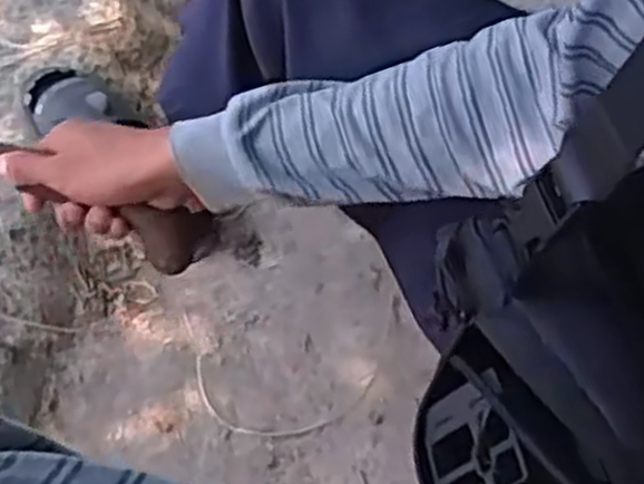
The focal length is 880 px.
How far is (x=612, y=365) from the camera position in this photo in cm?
43.4

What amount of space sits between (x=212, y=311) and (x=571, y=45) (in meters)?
0.658

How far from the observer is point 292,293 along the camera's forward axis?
1041 millimetres

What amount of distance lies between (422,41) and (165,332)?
0.562 meters

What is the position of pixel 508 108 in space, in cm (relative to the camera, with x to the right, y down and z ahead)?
(10.8, -7.7, 51.1)

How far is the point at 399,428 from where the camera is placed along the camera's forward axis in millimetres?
945

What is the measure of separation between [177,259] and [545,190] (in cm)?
30.0

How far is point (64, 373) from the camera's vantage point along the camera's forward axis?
0.973 metres

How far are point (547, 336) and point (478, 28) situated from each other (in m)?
0.204

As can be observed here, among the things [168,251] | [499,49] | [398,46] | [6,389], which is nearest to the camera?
[499,49]

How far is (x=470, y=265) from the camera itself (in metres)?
0.481

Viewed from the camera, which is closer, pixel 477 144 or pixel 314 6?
pixel 477 144

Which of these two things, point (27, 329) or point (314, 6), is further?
point (27, 329)

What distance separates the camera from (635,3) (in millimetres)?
420

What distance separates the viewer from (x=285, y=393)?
0.972m

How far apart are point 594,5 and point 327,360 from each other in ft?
2.057

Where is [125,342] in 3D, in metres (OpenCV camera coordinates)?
(-0.225, 0.114, 0.999)

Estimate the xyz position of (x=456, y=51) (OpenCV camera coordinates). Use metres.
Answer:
(0.080, -0.114, 0.526)

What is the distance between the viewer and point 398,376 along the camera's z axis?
3.246 feet

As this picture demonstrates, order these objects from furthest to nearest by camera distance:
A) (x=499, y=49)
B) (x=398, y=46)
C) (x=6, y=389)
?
(x=6, y=389) > (x=398, y=46) > (x=499, y=49)

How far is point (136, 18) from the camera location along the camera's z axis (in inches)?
48.33

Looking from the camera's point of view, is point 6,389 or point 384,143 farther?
point 6,389

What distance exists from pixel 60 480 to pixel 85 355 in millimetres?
706
